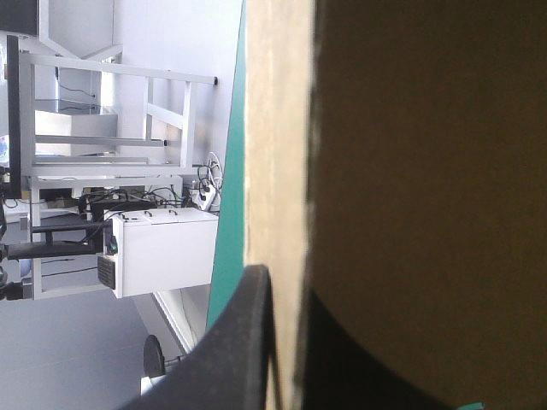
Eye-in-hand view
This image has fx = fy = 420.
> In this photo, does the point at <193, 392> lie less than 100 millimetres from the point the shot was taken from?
Yes
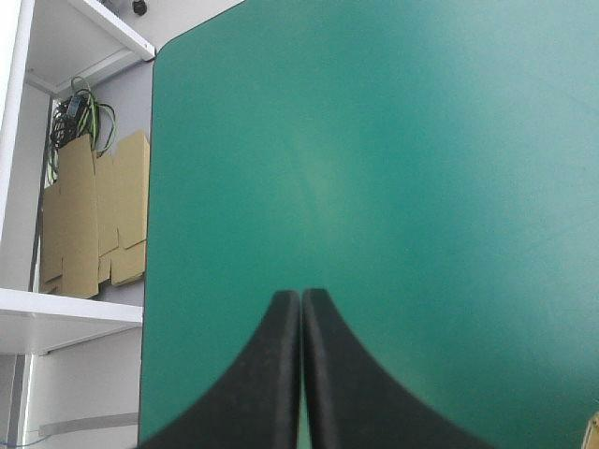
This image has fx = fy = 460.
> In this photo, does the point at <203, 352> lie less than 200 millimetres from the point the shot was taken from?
No
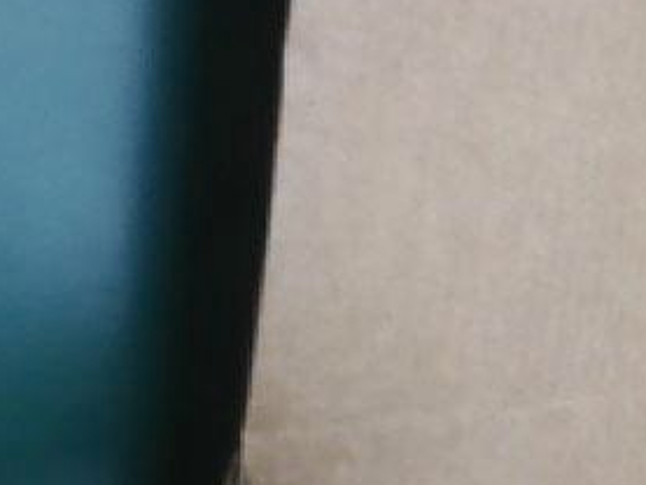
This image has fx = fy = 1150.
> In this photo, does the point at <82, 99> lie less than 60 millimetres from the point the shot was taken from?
No
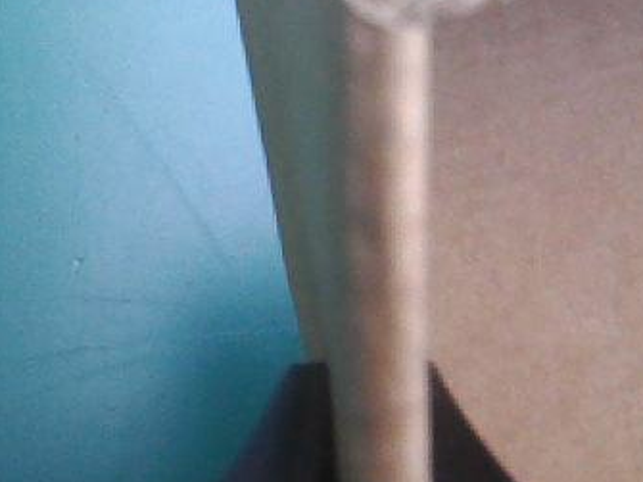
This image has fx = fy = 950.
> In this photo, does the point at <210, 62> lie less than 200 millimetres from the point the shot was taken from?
No
